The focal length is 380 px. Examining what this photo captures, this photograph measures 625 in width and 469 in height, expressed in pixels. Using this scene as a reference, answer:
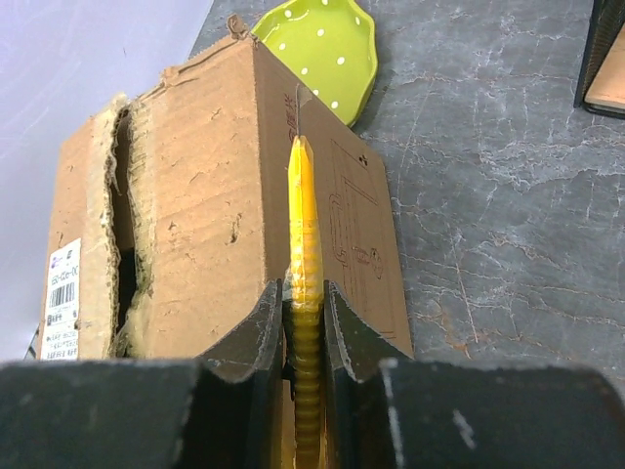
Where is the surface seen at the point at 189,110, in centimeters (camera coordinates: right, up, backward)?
(-6.3, 6.5, -19.9)

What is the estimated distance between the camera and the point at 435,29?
0.343 metres

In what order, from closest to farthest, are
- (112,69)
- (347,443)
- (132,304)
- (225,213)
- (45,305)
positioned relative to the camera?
(347,443) < (225,213) < (132,304) < (45,305) < (112,69)

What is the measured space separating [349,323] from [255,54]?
14.5 cm

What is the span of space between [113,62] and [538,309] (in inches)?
23.31

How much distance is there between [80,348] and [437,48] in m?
0.354

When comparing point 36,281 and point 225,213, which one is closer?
point 225,213

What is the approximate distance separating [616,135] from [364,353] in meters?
0.280

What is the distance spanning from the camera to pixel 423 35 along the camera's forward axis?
1.141 feet

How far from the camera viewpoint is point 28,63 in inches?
18.29

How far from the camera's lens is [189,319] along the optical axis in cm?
16.9

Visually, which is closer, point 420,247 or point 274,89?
point 274,89

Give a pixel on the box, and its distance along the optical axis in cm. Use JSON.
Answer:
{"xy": [196, 225], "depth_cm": 17.8}

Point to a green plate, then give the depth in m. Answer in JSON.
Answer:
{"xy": [327, 48], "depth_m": 0.391}

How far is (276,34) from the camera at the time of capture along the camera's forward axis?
432mm

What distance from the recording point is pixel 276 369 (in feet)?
0.269

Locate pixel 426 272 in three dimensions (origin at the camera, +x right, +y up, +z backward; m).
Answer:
(0.093, -0.029, -0.306)

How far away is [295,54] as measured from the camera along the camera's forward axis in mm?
414

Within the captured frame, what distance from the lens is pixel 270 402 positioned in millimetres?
67
